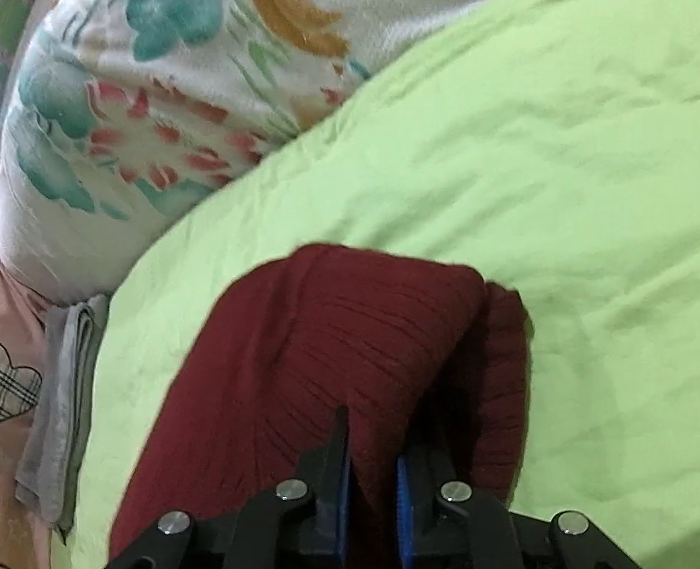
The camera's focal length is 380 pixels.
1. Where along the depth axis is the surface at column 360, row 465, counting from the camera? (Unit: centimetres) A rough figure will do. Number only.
9
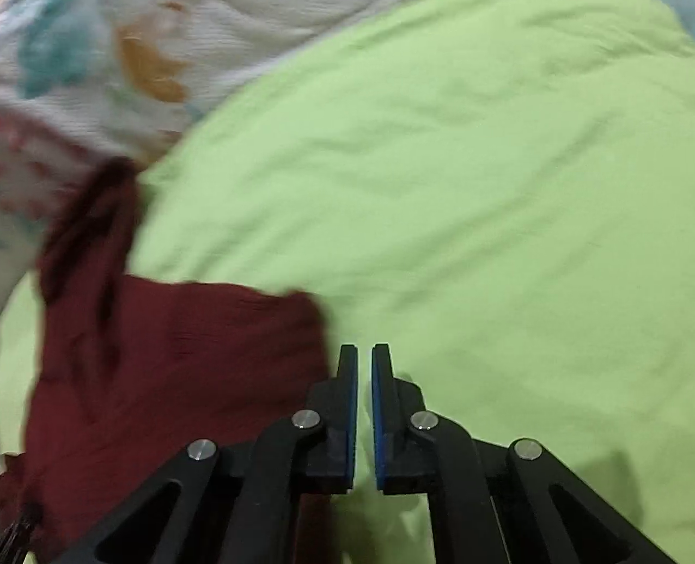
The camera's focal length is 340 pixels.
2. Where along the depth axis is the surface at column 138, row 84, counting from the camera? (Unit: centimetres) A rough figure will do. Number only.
26
